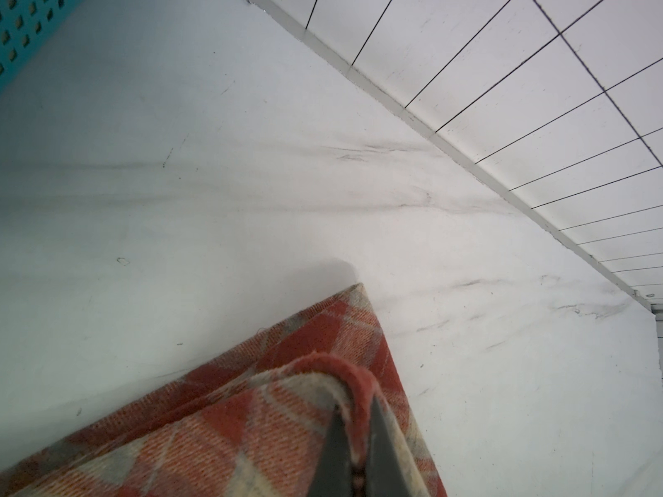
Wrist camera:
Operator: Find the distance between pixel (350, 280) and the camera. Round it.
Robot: 24 cm
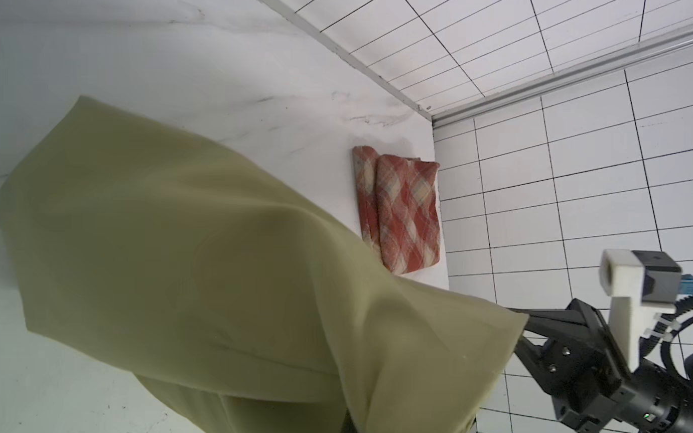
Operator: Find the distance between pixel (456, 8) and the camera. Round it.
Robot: 54 cm
